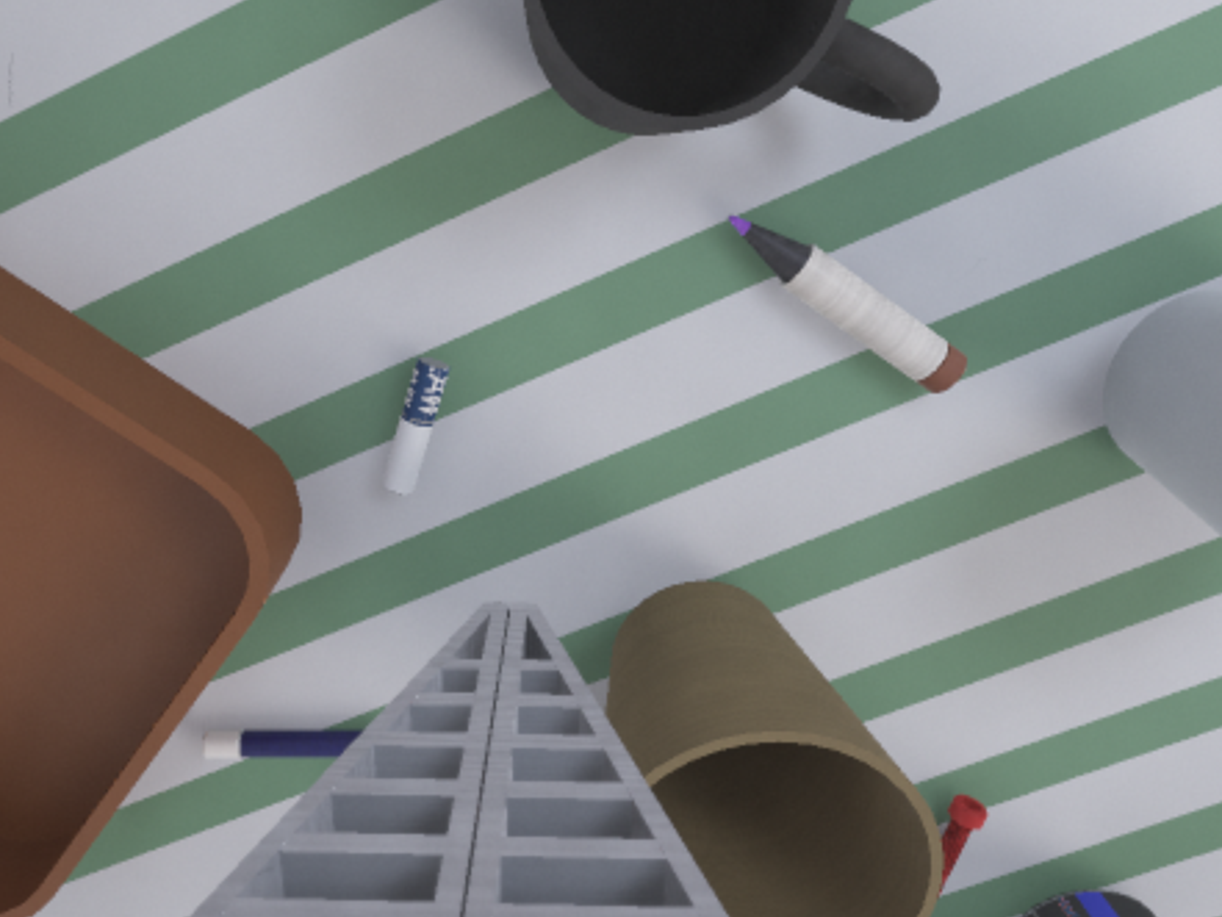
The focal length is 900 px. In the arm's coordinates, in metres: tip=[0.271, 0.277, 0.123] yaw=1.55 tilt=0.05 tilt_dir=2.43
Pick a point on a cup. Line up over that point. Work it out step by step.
Cup: at (771, 810)
Going straight down, the gripper lands at: (526, 412)
Gap right in the picture ≈ 0.078 m
Gap up in the picture ≈ -0.119 m
Picture right, in the arm's axes = (cos(yaw), sin(yaw)) = (cos(1.55), sin(1.55)) = (0.021, 1.000)
Picture up, in the arm's axes = (-sin(yaw), cos(yaw)) = (-1.000, 0.021)
Move = gap right × picture right + gap up × picture up = 0.078 × (0.021, 1.000) + (-0.119) × (-1.000, 0.021) = (0.121, 0.076) m
New position = tip + move = (0.271, 0.277) + (0.121, 0.076) = (0.392, 0.353) m
Length of the move = √(0.121² + 0.076²) = 0.143 m
Lined up before moving (within 0.02 m)? 0.143 ≥ 0.02, so no
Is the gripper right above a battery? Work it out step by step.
Battery: at (417, 425)
Going straight down, the gripper lands at: (526, 412)
Gap right in the picture ≈ -0.034 m
Gap up in the picture ≈ -0.001 m
Picture right, in the arm's axes = (cos(yaw), sin(yaw)) = (cos(1.55), sin(1.55)) = (0.021, 1.000)
Picture up, in the arm's axes = (-sin(yaw), cos(yaw)) = (-1.000, 0.021)
Move = gap right × picture right + gap up × picture up = -0.034 × (0.021, 1.000) + (-0.001) × (-1.000, 0.021) = (0.000, -0.034) m
New position = tip + move = (0.271, 0.277) + (0.000, -0.034) = (0.271, 0.243) m
Length of the move = √(0.000² + (-0.034)²) = 0.034 m
Lined up (within 0.02 m)? 0.034 ≥ 0.02, so no
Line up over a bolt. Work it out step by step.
Bolt: at (957, 829)
Going straight down, the gripper lands at: (526, 412)
Gap right in the picture ≈ 0.160 m
Gap up in the picture ≈ -0.160 m
Picture right, in the arm's axes = (cos(yaw), sin(yaw)) = (cos(1.55), sin(1.55)) = (0.021, 1.000)
Picture up, in the arm's axes = (-sin(yaw), cos(yaw)) = (-1.000, 0.021)
Move = gap right × picture right + gap up × picture up = 0.160 × (0.021, 1.000) + (-0.160) × (-1.000, 0.021) = (0.163, 0.157) m
New position = tip + move = (0.271, 0.277) + (0.163, 0.157) = (0.434, 0.434) m
Length of the move = √(0.163² + 0.157²) = 0.226 m
Lined up before moving (within 0.02 m)? 0.226 ≥ 0.02, so no
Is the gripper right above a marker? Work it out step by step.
Marker: at (857, 308)
Going straight down, the gripper lands at: (526, 412)
Gap right in the picture ≈ 0.099 m
Gap up in the picture ≈ 0.037 m
Picture right, in the arm's axes = (cos(yaw), sin(yaw)) = (cos(1.55), sin(1.55)) = (0.021, 1.000)
Picture up, in the arm's axes = (-sin(yaw), cos(yaw)) = (-1.000, 0.021)
Move = gap right × picture right + gap up × picture up = 0.099 × (0.021, 1.000) + 0.037 × (-1.000, 0.021) = (-0.035, 0.100) m
New position = tip + move = (0.271, 0.277) + (-0.035, 0.100) = (0.236, 0.377) m
Length of the move = √((-0.035)² + 0.100²) = 0.106 m
Lined up (within 0.02 m)? 0.106 ≥ 0.02, so no
